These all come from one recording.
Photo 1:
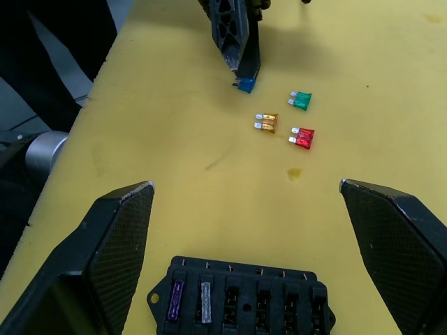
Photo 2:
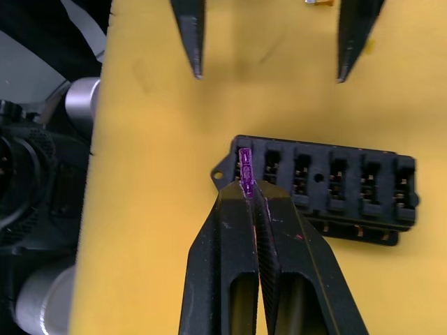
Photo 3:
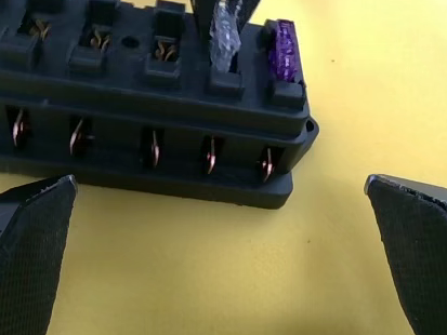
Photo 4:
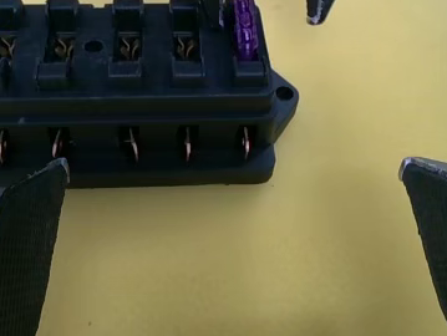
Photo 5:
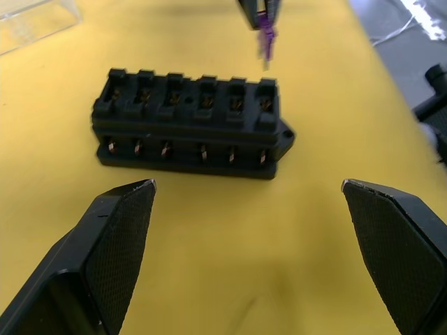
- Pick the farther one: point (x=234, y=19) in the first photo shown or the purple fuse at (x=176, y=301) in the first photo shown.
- point (x=234, y=19) in the first photo shown
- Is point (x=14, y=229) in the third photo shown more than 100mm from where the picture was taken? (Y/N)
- N
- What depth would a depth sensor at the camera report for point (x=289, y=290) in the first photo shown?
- 148mm
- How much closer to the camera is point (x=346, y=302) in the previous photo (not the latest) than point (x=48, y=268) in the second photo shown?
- 196mm
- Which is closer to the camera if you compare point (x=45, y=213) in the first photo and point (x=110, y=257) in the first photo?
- point (x=110, y=257) in the first photo
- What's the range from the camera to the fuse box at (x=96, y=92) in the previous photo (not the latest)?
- 111mm
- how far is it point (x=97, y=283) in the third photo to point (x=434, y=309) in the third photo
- 68mm
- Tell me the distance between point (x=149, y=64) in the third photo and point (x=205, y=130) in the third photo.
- 20mm
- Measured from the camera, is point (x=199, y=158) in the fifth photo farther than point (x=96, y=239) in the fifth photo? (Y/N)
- Y
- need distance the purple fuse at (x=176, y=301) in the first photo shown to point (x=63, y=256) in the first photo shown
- 96mm
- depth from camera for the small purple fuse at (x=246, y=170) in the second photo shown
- 105mm
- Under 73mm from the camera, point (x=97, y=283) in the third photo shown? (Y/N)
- N
